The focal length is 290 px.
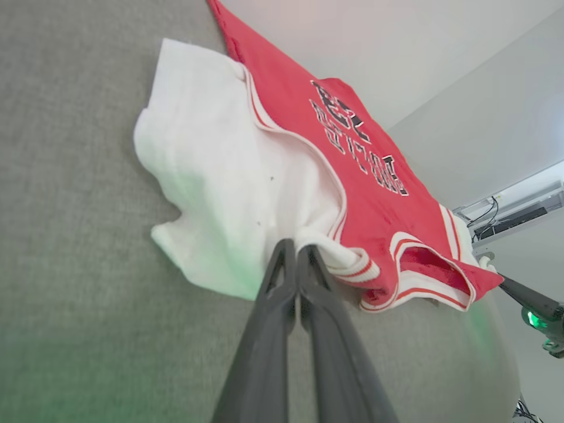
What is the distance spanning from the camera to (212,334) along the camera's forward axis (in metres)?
0.130

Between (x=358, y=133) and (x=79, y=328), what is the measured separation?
29.5cm

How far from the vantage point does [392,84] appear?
601 millimetres

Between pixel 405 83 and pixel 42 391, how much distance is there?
70.1 cm

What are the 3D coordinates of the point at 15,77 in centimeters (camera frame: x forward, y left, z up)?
(12.2, 11.3, 5.7)

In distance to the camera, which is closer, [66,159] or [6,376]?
[6,376]

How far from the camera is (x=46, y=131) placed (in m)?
0.121

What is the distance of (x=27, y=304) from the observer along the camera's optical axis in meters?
0.097

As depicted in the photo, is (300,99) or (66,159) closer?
(66,159)

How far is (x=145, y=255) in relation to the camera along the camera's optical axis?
0.409 ft

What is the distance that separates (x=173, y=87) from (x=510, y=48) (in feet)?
2.399

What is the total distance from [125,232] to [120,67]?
0.096 m

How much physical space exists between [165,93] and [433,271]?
0.865 feet

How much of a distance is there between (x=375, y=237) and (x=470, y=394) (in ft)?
0.611

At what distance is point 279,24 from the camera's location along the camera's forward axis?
45.6cm

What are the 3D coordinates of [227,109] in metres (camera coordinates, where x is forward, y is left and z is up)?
(0.165, 0.031, 0.058)

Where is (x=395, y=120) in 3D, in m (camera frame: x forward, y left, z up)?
(0.702, -0.282, 0.226)

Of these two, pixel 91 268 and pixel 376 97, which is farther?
pixel 376 97

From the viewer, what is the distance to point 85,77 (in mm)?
142

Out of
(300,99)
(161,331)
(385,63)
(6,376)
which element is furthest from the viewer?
(385,63)

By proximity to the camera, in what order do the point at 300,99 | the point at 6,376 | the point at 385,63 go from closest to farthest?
the point at 6,376 < the point at 300,99 < the point at 385,63

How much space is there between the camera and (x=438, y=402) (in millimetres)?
221

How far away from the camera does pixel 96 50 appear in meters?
0.154
